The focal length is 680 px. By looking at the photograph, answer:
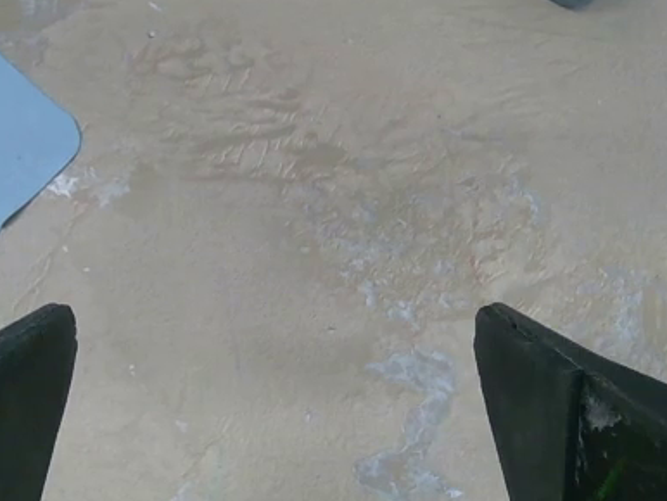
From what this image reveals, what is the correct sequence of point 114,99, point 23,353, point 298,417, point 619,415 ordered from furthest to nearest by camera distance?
point 114,99 > point 298,417 > point 23,353 > point 619,415

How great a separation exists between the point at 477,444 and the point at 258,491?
8.0 cm

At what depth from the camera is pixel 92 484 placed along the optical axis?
0.773ft

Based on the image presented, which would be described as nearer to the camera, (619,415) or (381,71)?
(619,415)

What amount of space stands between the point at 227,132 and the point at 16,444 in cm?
17.3

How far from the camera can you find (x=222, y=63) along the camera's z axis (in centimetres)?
27.2

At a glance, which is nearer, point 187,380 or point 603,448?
point 603,448

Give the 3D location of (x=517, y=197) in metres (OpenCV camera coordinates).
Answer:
(0.070, -0.020, 0.268)

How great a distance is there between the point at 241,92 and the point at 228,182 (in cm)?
3.8

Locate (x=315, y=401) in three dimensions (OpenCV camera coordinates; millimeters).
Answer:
(-7, 55, 247)

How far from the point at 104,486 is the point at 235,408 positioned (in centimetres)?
5.4

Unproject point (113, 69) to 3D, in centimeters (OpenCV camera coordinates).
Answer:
(-9.0, -7.3, 26.9)

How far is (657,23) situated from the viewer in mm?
288

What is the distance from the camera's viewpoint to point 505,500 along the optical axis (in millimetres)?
244

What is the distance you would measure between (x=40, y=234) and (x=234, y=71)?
0.327 feet

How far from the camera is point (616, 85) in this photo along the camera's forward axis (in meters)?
0.28

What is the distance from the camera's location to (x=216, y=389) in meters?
0.24

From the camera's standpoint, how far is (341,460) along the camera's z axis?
24.3 cm

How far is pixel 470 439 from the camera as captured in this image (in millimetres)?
248

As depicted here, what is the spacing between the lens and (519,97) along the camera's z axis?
277mm

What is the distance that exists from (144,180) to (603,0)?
0.665 feet

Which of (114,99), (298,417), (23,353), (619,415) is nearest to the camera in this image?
(619,415)

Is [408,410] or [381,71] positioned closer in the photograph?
[408,410]
